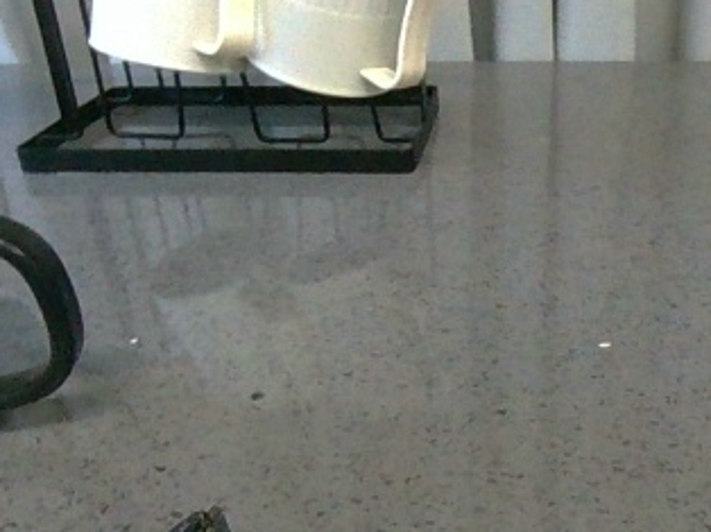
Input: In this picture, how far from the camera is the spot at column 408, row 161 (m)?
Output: 0.503
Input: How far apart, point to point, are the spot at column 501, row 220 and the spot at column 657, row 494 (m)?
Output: 0.206
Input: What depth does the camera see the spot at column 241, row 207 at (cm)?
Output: 47.4
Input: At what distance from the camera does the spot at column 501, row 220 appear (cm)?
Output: 43.5
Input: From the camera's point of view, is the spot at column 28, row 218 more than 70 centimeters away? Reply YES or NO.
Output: NO
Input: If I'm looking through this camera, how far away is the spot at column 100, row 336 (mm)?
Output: 365
